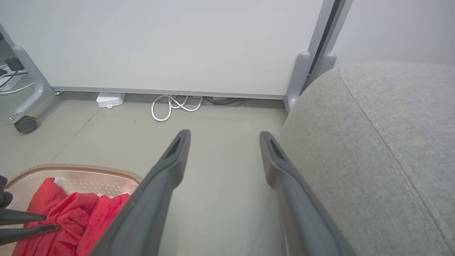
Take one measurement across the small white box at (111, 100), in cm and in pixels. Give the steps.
Real size ≈ 10.2 cm
Edge pixels: (96, 100), (123, 101)
Size in pixels = √((123 - 96)² + (101 - 100)²) = 27 px
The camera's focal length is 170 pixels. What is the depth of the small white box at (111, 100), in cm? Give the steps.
Depth = focal length × real size / size in pixels = 170 × 10.2 / 27 = 64.2 cm
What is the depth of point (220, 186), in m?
0.475
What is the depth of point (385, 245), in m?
0.117
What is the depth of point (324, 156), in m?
0.203
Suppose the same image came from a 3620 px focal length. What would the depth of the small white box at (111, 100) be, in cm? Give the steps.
Depth = focal length × real size / size in pixels = 3620 × 10.2 / 27 = 1367.6 cm
